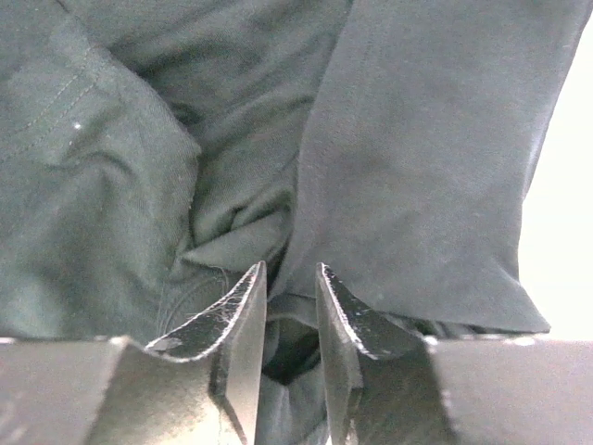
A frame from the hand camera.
the spot at (x=446, y=401) or the spot at (x=300, y=239) in front = spot at (x=446, y=401)
real distance the spot at (x=363, y=224) to the spot at (x=459, y=242) (centimetres) = 6
the spot at (x=19, y=236) or the spot at (x=459, y=242) in front = spot at (x=19, y=236)
camera range to the spot at (x=363, y=224) (centimetres) = 17
the spot at (x=224, y=68) depth estimate (centimetres) = 16
